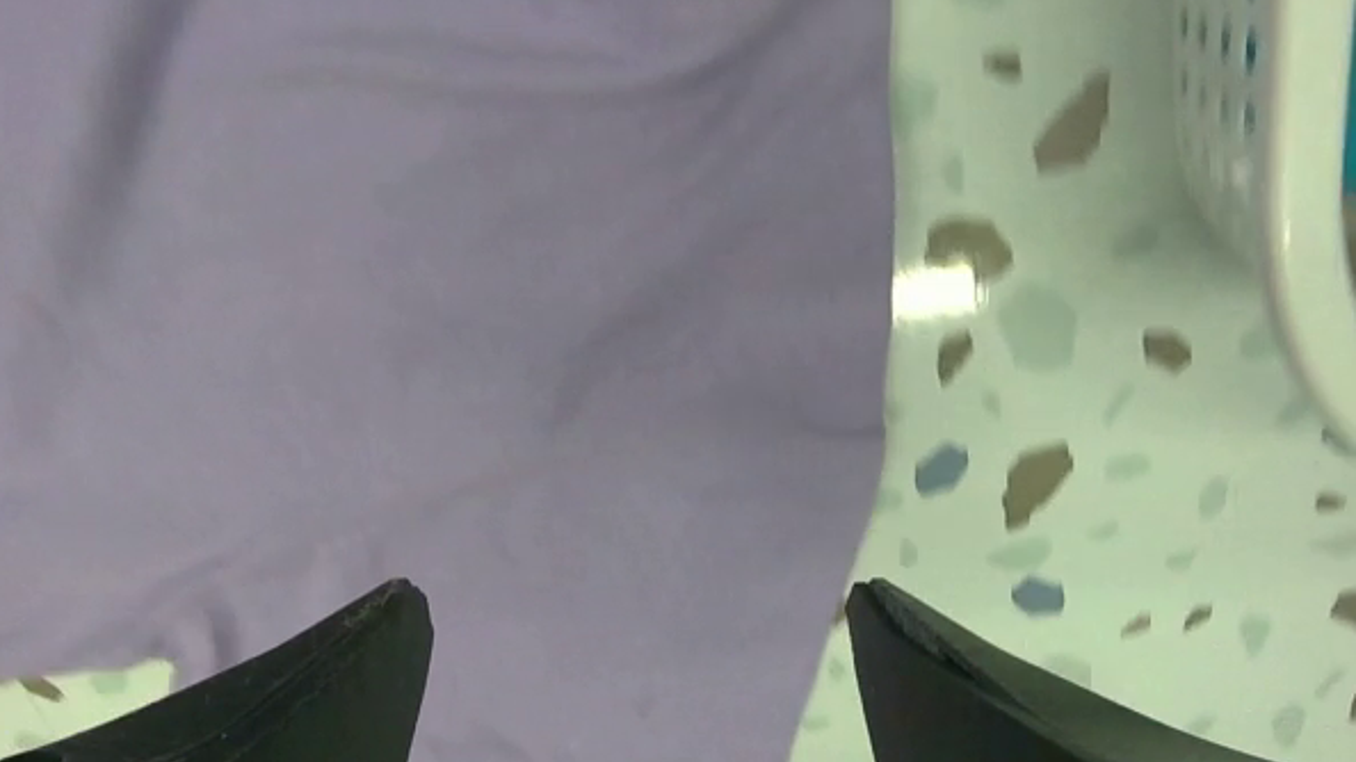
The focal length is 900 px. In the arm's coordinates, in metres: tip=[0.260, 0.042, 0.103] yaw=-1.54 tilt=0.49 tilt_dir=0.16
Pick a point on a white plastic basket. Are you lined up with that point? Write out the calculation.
White plastic basket: pixel (1277, 144)
Where the gripper would land: (663, 416)
Error right in the picture ~ 0.088 m
Error up in the picture ~ 0.070 m
Picture right, in the arm's axes = (cos(yaw), sin(yaw)) = (cos(-1.54), sin(-1.54)) = (0.031, -1.000)
Picture up, in the arm's axes = (-sin(yaw), cos(yaw)) = (1.000, 0.031)
Move = error right * picture right + error up * picture up = 0.088 * (0.031, -1.000) + 0.070 * (1.000, 0.031) = (0.073, -0.086) m
Goal = tip + move = (0.260, 0.042) + (0.073, -0.086) = (0.333, -0.044) m
Distance to move = sqrt(0.073**2 + (-0.086)**2) = 0.113 m
Lined up (within 0.02 m)? 0.113 >= 0.02, so no
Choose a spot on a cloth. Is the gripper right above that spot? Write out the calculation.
Cloth: pixel (339, 258)
Where the gripper would land: (663, 416)
Error right in the picture ~ -0.082 m
Error up in the picture ~ 0.041 m
Picture right, in the arm's axes = (cos(yaw), sin(yaw)) = (cos(-1.54), sin(-1.54)) = (0.031, -1.000)
Picture up, in the arm's axes = (-sin(yaw), cos(yaw)) = (1.000, 0.031)
Move = error right * picture right + error up * picture up = -0.082 * (0.031, -1.000) + 0.041 * (1.000, 0.031) = (0.038, 0.083) m
Goal = tip + move = (0.260, 0.042) + (0.038, 0.083) = (0.298, 0.125) m
Distance to move = sqrt(0.038**2 + 0.083**2) = 0.091 m
Lined up (within 0.02 m)? 0.091 >= 0.02, so no
